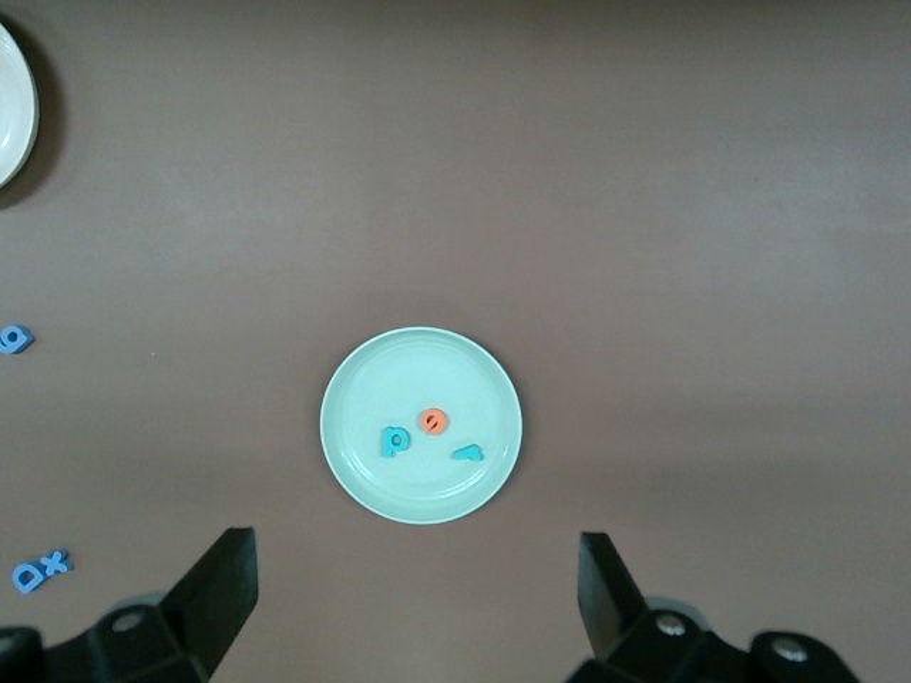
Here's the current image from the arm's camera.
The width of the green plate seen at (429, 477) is 19.8 centimeters.
